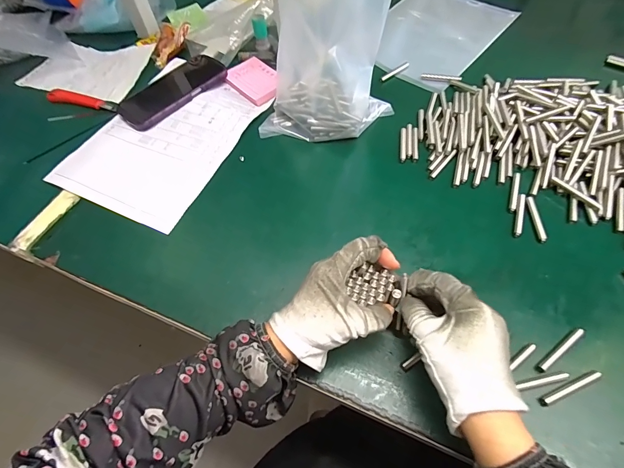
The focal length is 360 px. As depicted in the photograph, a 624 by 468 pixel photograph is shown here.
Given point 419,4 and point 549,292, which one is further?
point 419,4

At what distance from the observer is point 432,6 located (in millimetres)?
660

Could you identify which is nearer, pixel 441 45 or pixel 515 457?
pixel 515 457

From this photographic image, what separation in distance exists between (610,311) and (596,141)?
8.55 inches

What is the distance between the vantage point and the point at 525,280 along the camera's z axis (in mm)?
368

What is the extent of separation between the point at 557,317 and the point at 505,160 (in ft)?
0.664

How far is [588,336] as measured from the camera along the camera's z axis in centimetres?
33.3

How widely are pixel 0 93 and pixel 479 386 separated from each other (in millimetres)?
856

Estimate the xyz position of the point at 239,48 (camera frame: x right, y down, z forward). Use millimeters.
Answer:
(-123, -316, 610)

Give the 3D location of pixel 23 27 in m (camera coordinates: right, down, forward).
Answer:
(-0.593, -0.424, 0.735)

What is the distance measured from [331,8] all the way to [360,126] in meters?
0.153

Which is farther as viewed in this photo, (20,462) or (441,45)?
(441,45)

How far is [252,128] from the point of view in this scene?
51.2 centimetres

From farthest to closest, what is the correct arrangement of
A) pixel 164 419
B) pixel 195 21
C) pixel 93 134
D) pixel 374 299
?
pixel 195 21 > pixel 93 134 > pixel 374 299 > pixel 164 419

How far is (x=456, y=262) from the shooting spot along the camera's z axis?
0.383 meters

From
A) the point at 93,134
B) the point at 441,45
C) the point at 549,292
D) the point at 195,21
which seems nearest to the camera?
the point at 549,292

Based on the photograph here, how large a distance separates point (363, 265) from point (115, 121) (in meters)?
0.459

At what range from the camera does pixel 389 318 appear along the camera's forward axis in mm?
307

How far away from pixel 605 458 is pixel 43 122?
0.884 meters

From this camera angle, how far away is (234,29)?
0.630 m

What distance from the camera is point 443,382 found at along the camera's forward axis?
0.251 m

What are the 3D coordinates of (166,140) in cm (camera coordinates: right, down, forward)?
(-20.9, -13.5, 51.5)

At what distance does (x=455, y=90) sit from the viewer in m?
0.538
